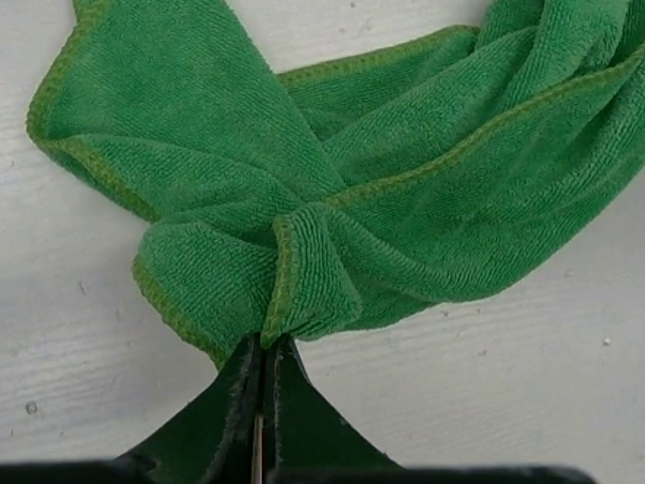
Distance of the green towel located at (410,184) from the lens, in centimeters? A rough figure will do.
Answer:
21 centimeters
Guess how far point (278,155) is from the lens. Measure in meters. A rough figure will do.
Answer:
0.21 meters
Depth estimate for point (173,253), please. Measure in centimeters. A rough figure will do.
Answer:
18 centimeters
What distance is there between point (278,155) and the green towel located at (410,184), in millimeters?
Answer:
49 millimeters
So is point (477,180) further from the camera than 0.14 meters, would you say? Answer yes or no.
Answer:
yes
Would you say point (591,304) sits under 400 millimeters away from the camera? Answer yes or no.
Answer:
yes
